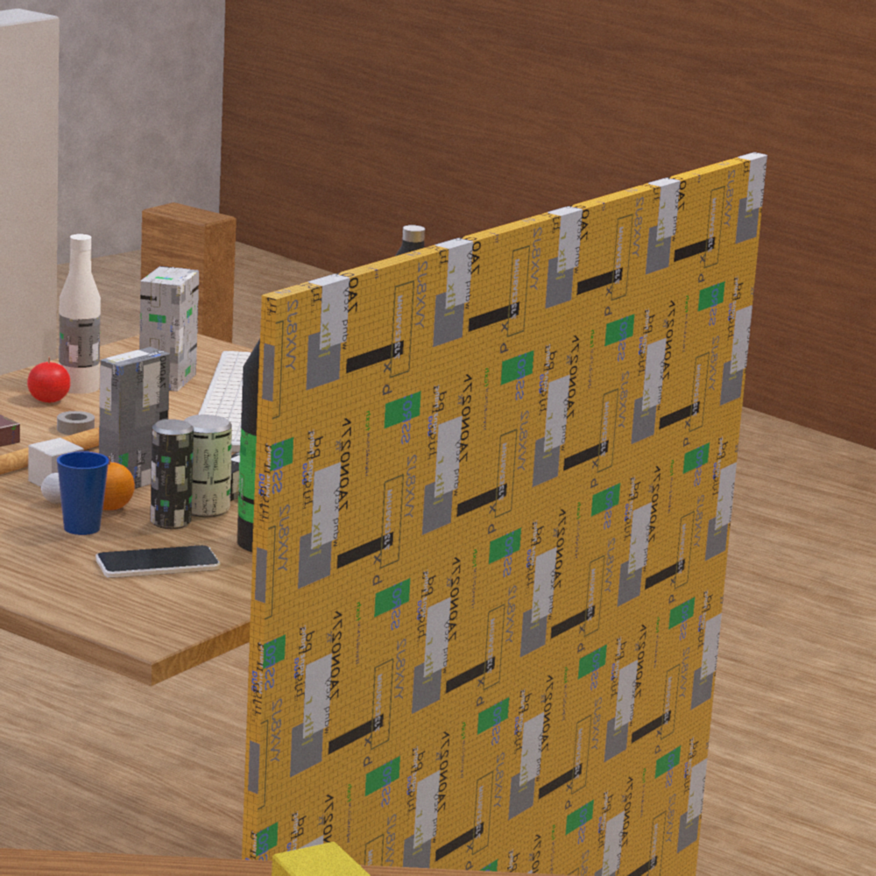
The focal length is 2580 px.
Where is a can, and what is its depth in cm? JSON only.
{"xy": [172, 474], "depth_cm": 328.6}
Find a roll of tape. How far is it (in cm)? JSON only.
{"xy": [74, 422], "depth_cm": 363.4}
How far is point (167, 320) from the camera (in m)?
3.82
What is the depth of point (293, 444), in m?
2.75
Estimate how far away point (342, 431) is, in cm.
281.8
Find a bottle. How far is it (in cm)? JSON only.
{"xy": [80, 320], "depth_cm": 378.2}
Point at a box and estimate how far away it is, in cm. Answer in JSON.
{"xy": [171, 319], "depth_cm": 381.9}
